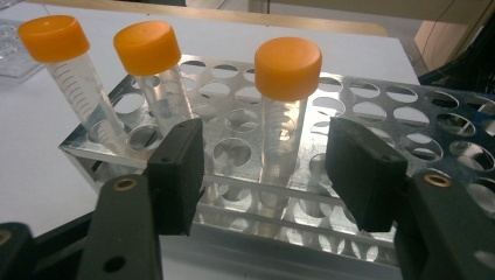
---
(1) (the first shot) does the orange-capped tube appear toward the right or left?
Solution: left
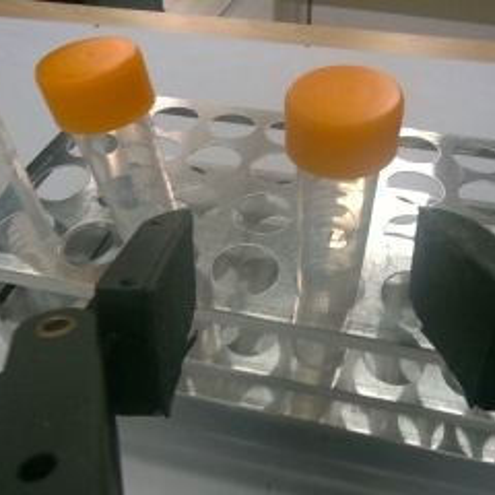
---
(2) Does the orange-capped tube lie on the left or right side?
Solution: left
